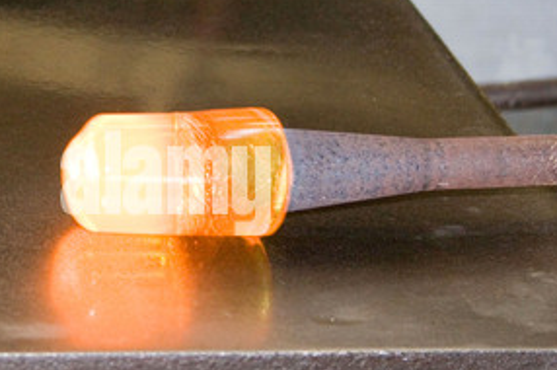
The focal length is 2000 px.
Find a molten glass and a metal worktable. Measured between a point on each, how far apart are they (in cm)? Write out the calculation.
Molten glass: pixel (180, 174), depth ≈ 78.8 cm
Metal worktable: pixel (162, 306), depth ≈ 75.6 cm
Difference in the image plane ≈ 5.1 cm
Depth difference = 78.8 − 75.6 = 3.2 cm
Total distance = √(difference in the image plane² + depth difference²) = √(5.1² + 3.2²) = 6.0 cm
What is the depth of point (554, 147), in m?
0.826
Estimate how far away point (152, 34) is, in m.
0.988
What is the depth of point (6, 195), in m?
0.813
